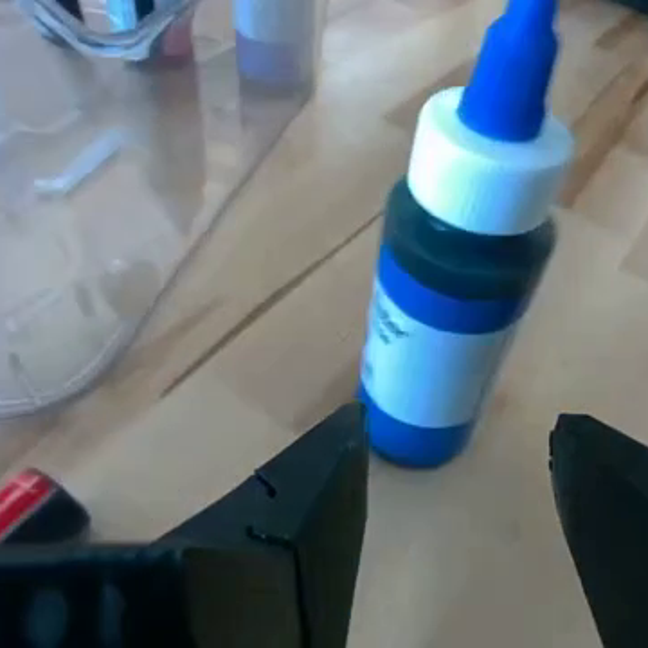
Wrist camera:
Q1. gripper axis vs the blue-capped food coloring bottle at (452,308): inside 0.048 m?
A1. Yes.

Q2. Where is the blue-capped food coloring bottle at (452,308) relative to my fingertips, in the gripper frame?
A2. Left: 0.003 m, up: 0.020 m, forward: 0.012 m.

